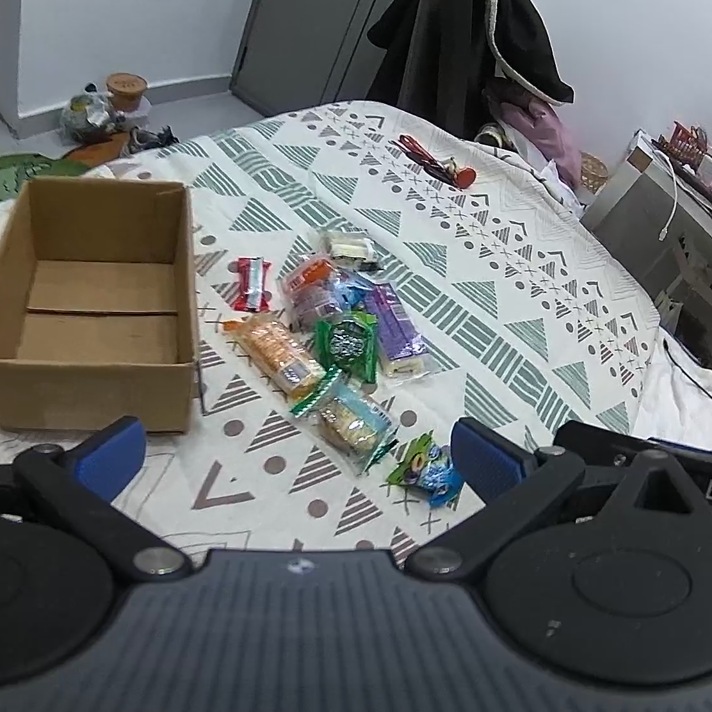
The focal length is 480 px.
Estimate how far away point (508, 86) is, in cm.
91.6
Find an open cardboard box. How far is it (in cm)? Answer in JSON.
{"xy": [84, 386], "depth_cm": 26.8}
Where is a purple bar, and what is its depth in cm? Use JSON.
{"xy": [398, 325], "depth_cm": 43.8}
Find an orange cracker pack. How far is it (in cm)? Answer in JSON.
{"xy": [283, 354], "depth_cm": 38.9}
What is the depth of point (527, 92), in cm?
86.8
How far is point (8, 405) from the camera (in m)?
0.268
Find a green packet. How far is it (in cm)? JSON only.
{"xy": [347, 344], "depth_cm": 39.7}
